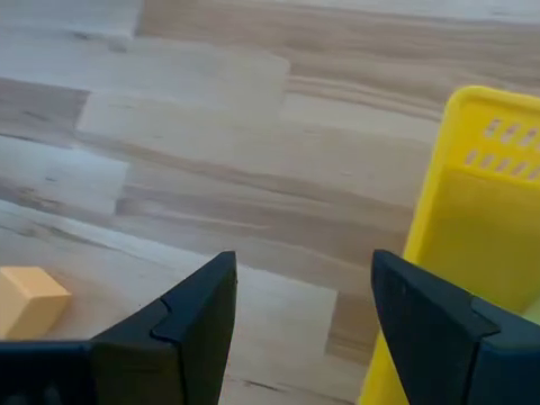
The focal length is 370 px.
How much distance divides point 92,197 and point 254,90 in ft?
0.413

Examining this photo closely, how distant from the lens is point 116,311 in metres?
0.221

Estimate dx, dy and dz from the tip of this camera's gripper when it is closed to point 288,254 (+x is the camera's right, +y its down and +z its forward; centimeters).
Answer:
(-0.1, 1.1, 9.7)

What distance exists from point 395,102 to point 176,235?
0.493ft

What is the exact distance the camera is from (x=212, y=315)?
0.258ft

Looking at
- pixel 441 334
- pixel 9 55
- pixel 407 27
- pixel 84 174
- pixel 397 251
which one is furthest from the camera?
pixel 9 55

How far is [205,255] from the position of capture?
21.6 centimetres

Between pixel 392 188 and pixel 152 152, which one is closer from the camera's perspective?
pixel 392 188

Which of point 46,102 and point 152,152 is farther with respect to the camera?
point 46,102

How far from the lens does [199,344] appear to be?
0.072 m

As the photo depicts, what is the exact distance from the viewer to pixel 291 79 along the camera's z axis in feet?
0.743

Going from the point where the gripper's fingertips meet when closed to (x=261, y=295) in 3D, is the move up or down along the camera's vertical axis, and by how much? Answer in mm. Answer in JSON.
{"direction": "down", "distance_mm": 33}

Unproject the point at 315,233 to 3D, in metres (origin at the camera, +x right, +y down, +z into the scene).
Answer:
(0.026, 0.017, 0.205)

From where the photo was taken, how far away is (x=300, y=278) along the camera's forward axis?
20.2cm

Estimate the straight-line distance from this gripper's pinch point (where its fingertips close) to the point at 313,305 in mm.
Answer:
97

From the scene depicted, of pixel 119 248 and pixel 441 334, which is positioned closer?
pixel 441 334

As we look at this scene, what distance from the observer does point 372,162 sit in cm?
20.4

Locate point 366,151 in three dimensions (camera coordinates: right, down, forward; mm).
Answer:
(54, -29, 206)

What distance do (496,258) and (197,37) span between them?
8.80 inches

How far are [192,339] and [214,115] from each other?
0.185m

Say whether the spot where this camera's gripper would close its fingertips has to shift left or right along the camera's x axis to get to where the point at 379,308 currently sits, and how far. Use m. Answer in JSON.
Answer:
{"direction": "right", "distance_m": 0.018}

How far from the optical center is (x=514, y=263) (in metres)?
0.175

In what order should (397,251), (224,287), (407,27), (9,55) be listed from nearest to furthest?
(224,287)
(397,251)
(407,27)
(9,55)

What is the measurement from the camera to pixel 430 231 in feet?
0.609

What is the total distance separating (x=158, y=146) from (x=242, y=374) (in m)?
0.146

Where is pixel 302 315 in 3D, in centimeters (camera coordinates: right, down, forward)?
(1.7, 6.1, 19.9)

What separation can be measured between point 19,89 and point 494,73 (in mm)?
318
